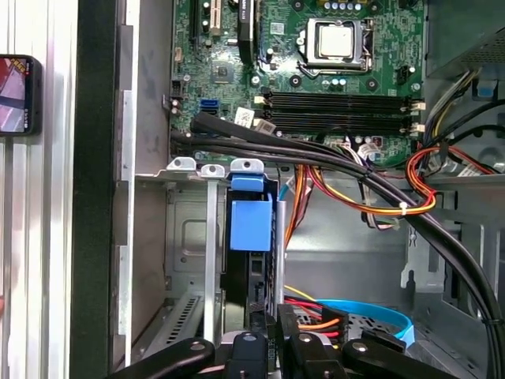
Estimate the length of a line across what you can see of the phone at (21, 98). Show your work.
Real size ≈ 7.8 cm
Opposite edges: (21, 55), (21, 135)
Apparent size = 135 − 55 = 80 px
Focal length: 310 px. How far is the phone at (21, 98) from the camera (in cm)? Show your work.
Depth = focal length × real size / apparent size = 310 × 7.8 / 80 = 30.2 cm
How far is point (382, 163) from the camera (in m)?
0.31
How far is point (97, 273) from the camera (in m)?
0.15
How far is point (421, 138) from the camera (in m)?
0.30
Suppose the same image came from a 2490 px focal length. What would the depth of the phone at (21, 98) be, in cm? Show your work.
Depth = focal length × real size / apparent size = 2490 × 7.8 / 80 = 242.8 cm
